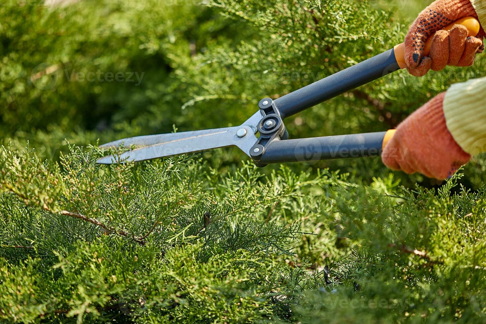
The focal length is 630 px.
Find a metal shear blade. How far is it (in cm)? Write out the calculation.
Location: (184, 141)
Edges: (99, 159), (256, 131)
Span in the image = sqrt((256 - 99)^2 + (159 - 131)^2) = 159 px
Physical span ≈ 24.3 cm
Distance from the camera = focal length * physical span / span in the image = 630 * 24.3 / 159 = 96.3 cm
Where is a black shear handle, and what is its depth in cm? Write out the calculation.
Location: (358, 75)
Edges: (279, 109), (477, 20)
Span in the image = sqrt((477 - 279)^2 + (109 - 20)^2) = 217 px
Physical span ≈ 31.4 cm
Distance from the camera = focal length * physical span / span in the image = 630 * 31.4 / 217 = 91.2 cm
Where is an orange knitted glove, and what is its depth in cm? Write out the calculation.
Location: (425, 143)
Edges: (393, 169), (446, 127)
Span in the image = sqrt((446 - 393)^2 + (169 - 127)^2) = 68 px
Physical span ≈ 8.2 cm
Distance from the camera = focal length * physical span / span in the image = 630 * 8.2 / 68 = 76.0 cm
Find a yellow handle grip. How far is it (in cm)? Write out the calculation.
Location: (464, 21)
Edges: (395, 58), (477, 20)
Span in the image = sqrt((477 - 395)^2 + (58 - 20)^2) = 90 px
Physical span ≈ 12.9 cm
Distance from the camera = focal length * physical span / span in the image = 630 * 12.9 / 90 = 90.3 cm
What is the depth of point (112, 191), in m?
0.903
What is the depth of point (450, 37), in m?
0.888
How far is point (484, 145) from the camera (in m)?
0.764
